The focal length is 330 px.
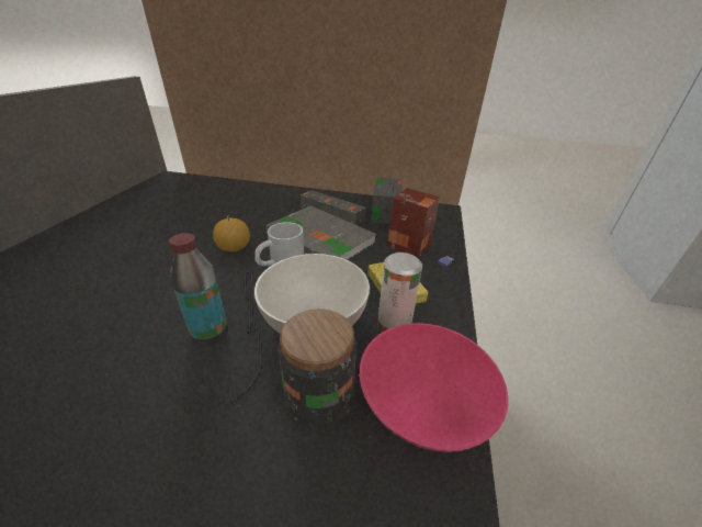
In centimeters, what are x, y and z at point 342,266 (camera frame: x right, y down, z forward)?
(-1.4, 0.5, 57.0)

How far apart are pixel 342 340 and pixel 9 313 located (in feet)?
1.887

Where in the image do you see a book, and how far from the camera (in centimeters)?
[328, 233], 74.5 centimeters

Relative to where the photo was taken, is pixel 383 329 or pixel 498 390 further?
pixel 383 329

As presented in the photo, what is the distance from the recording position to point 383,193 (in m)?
0.800

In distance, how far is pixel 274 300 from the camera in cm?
54.5

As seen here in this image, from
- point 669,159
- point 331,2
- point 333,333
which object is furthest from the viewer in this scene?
point 669,159

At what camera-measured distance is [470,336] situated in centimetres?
53.2

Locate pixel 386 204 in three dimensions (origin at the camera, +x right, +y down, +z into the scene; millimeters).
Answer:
(86, -142, 803)

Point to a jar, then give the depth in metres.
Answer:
(317,366), 0.338 metres

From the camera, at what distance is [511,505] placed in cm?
95.3

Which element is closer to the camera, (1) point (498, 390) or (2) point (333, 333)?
(2) point (333, 333)

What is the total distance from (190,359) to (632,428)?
144.9cm

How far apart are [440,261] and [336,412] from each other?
0.404 m

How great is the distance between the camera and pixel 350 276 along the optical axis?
564mm

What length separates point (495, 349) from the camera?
142.4cm

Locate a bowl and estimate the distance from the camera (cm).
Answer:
(433, 387), 44.9 cm

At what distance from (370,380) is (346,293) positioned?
17.5cm

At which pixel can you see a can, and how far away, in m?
(398, 290), 0.459 m

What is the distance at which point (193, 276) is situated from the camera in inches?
17.01

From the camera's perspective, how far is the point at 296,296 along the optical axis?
1.888 ft
